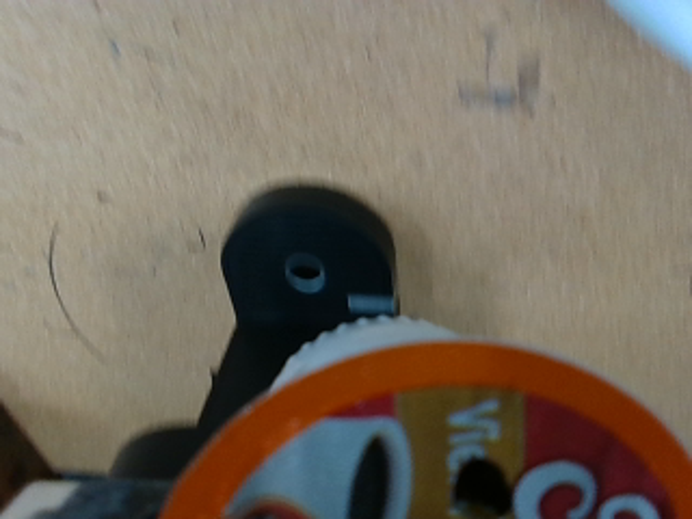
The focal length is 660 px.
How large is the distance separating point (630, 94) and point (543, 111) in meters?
0.046

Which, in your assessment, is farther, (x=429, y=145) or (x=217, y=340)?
(x=217, y=340)

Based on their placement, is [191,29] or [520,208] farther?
[520,208]

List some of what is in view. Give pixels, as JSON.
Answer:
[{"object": "coffee pod", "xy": [444, 444]}]

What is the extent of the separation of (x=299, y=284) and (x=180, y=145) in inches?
4.78

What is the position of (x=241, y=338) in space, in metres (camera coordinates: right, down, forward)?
(-0.084, 0.057, 0.478)

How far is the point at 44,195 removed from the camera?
48.2cm

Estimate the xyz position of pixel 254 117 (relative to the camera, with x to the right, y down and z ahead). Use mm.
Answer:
(-64, -88, 413)

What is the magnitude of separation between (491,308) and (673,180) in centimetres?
15.2

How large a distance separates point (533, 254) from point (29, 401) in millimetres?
516

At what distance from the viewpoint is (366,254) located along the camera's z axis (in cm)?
43.3

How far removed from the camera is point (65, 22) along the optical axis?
391mm

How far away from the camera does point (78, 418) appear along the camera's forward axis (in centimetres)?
67.2

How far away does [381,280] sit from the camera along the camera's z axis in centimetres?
44.6

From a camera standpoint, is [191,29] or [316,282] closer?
[191,29]

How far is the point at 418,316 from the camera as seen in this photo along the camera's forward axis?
506 millimetres

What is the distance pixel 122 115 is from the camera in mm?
427

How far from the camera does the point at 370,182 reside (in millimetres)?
431
